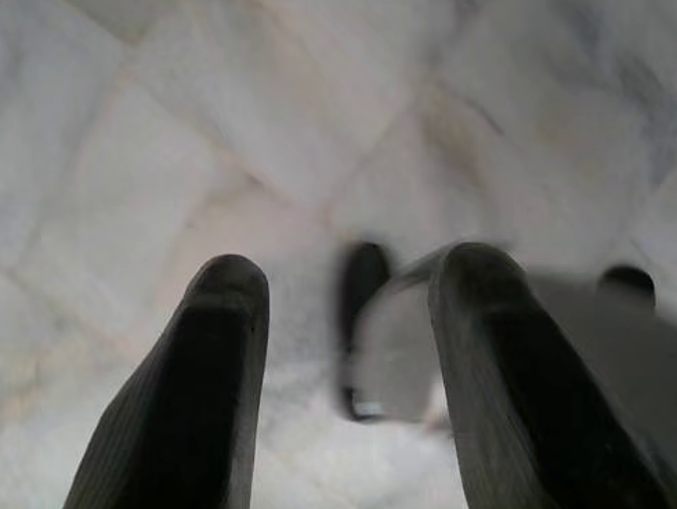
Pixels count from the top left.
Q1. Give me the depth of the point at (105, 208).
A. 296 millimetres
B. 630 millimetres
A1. B

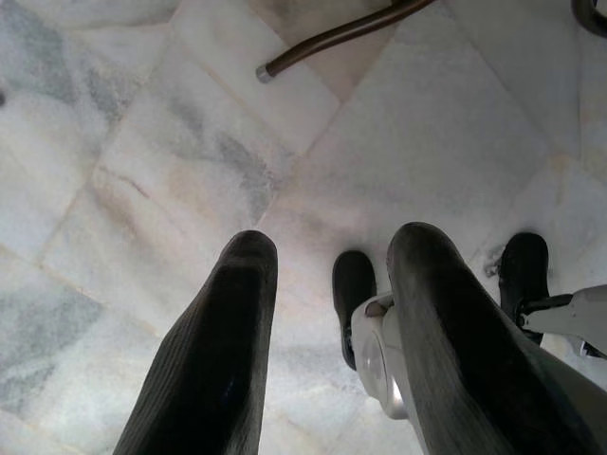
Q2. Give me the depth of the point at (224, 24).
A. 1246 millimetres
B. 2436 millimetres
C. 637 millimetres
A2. C

